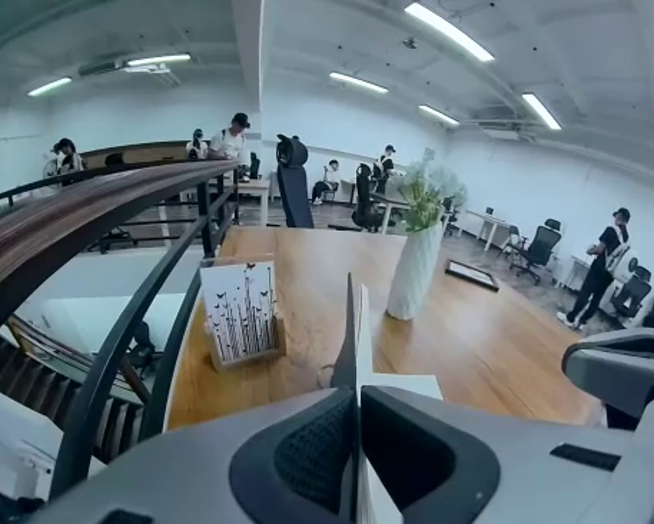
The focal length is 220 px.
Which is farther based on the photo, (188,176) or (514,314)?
(188,176)

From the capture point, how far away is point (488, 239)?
4427mm

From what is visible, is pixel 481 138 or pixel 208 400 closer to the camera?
pixel 208 400

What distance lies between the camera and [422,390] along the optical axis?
256 mm

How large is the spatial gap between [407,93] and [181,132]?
5.360 meters

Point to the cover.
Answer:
(357,351)

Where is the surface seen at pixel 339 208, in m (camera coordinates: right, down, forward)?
(0.319, -1.398, 5.585)

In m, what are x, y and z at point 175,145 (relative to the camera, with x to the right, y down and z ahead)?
(-3.255, -2.524, 3.984)

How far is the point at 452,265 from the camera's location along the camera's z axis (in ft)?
2.476

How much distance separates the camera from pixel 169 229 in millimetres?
2382

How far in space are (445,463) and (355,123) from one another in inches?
252.33

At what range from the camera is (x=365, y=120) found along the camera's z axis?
5.254 metres

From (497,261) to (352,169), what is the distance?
14.046 ft

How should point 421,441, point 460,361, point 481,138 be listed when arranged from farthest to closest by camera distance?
point 481,138 > point 460,361 > point 421,441

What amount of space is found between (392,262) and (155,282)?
26.64 inches

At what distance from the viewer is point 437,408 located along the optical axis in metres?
0.070

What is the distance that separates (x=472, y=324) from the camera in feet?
1.397

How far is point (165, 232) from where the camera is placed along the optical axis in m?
2.311
